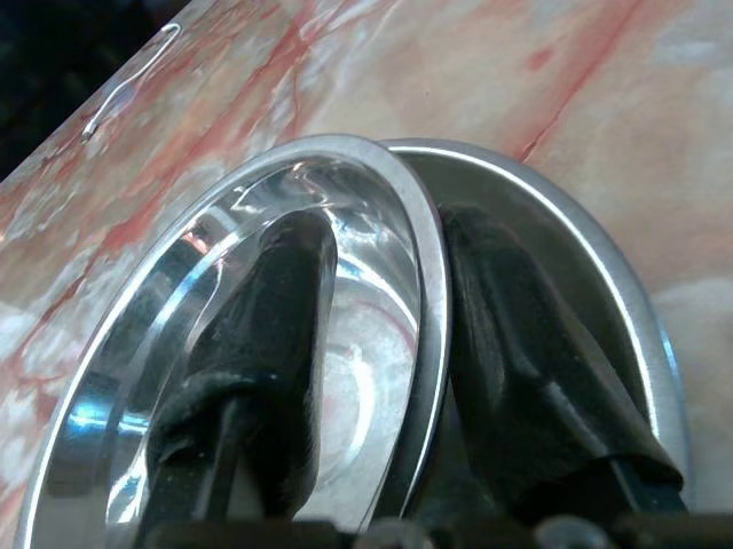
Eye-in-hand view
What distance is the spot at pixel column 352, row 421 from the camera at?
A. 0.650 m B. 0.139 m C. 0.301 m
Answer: B.
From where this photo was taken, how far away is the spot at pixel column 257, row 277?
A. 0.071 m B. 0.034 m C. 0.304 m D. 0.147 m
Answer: A.
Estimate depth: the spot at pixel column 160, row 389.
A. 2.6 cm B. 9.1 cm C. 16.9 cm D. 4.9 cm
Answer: C.
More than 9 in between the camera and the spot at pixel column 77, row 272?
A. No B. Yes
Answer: B.
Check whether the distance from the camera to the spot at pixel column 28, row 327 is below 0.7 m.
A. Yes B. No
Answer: A.
